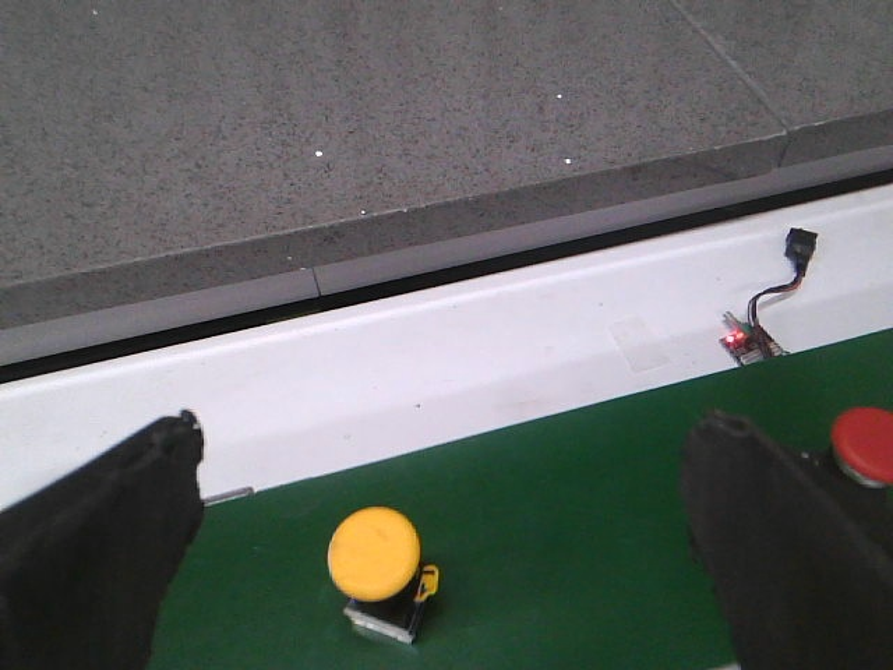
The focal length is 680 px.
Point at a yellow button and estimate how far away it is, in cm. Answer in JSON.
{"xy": [373, 547], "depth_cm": 28.4}
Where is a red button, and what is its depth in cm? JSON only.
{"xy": [863, 429], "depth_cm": 31.4}
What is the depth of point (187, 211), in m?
0.49
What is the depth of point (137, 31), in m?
0.64
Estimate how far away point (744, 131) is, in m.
0.52
